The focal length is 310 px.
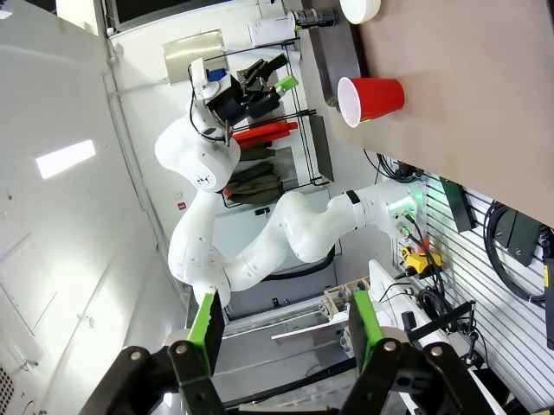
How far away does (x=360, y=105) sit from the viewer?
20.13 inches

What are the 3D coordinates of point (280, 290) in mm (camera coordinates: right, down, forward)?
(32, 1028, 4082)

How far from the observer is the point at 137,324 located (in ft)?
8.331

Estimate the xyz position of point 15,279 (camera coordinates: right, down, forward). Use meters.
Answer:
(-1.411, 0.355, 1.230)

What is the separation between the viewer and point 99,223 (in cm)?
238.4

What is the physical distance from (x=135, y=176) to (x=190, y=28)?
1.799 metres

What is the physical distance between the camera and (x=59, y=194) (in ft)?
6.104

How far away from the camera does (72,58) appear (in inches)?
85.62

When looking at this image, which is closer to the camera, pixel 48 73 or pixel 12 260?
pixel 12 260

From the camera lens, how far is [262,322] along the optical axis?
372.2cm

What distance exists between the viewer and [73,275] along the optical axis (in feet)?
5.975

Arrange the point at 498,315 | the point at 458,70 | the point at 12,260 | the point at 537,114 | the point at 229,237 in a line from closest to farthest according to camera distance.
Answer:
the point at 537,114
the point at 458,70
the point at 498,315
the point at 12,260
the point at 229,237

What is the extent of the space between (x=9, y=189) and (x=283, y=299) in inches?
137.31

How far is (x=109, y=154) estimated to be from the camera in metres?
2.823

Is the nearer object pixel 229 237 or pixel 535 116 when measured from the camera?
pixel 535 116

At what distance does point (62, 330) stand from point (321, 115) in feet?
10.117

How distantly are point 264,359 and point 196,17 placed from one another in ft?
12.662

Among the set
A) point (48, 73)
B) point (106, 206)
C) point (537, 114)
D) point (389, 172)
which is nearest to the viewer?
point (537, 114)

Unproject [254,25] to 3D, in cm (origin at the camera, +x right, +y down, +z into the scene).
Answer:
(-23.9, -191.2, 278.0)

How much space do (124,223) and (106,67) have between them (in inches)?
70.19

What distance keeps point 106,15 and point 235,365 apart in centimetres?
431.1

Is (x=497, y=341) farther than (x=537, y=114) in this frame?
Yes

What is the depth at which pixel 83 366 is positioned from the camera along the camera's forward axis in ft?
5.203
